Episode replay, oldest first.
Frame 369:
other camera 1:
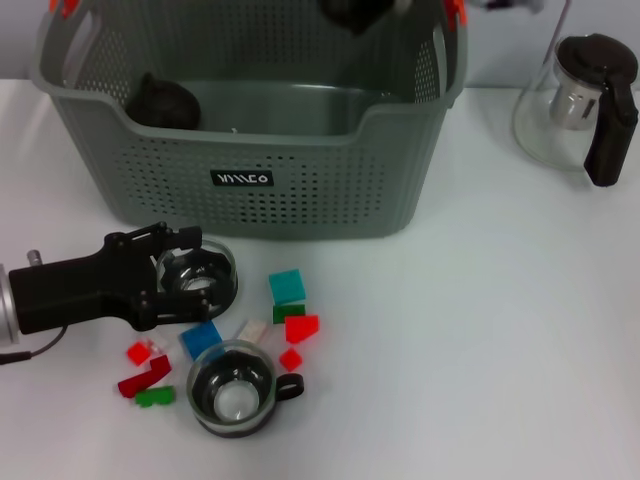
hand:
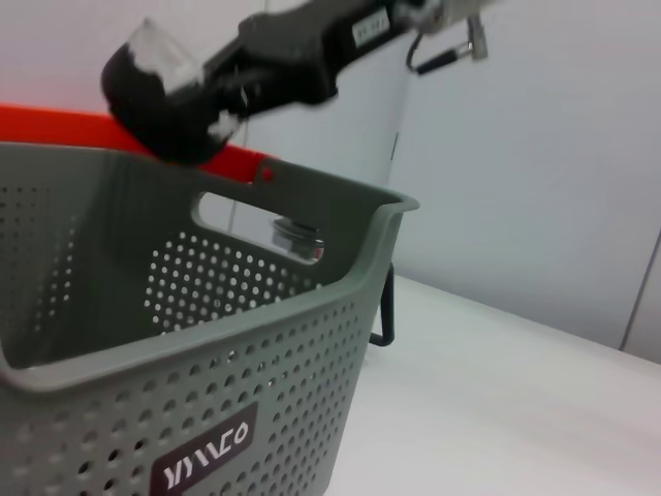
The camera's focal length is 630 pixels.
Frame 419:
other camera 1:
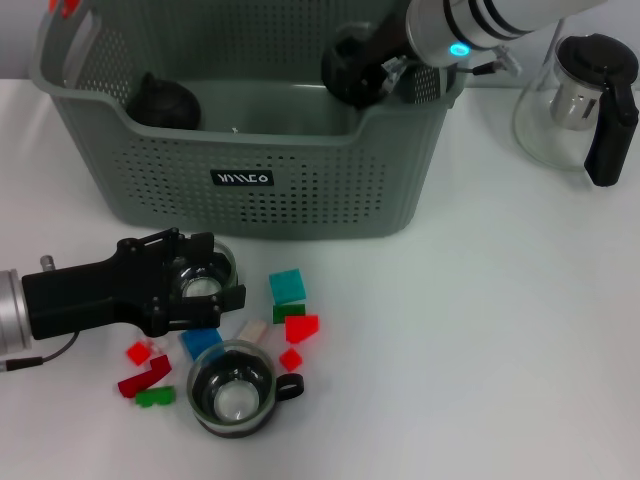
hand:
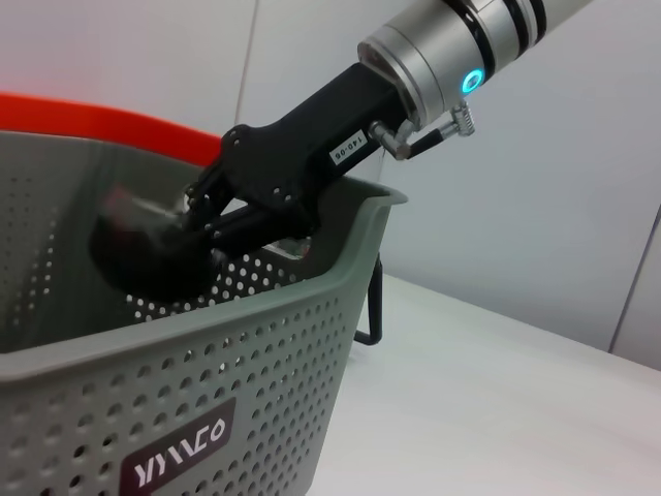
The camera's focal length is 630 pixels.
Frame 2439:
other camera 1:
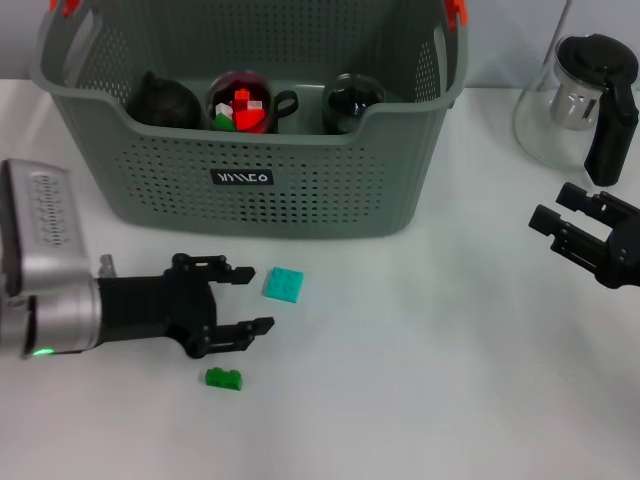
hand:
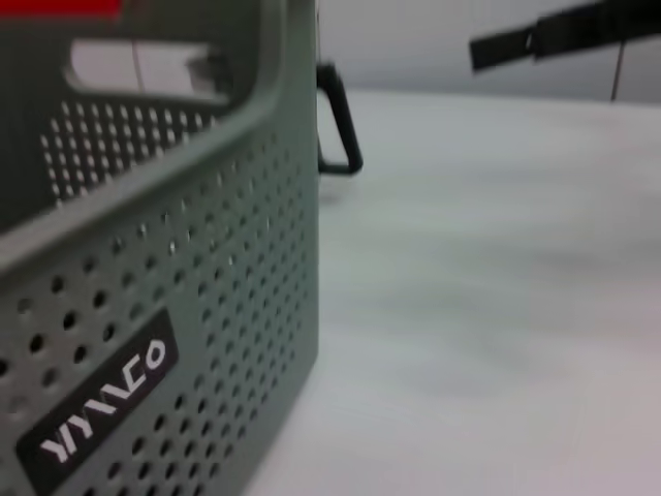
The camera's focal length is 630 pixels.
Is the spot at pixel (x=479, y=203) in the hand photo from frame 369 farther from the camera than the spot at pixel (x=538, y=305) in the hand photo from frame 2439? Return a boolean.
True

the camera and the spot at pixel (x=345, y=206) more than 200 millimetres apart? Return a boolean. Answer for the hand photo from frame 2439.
True

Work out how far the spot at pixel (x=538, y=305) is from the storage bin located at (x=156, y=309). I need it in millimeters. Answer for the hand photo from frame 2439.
271 millimetres

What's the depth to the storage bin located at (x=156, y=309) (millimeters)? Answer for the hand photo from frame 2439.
184 millimetres

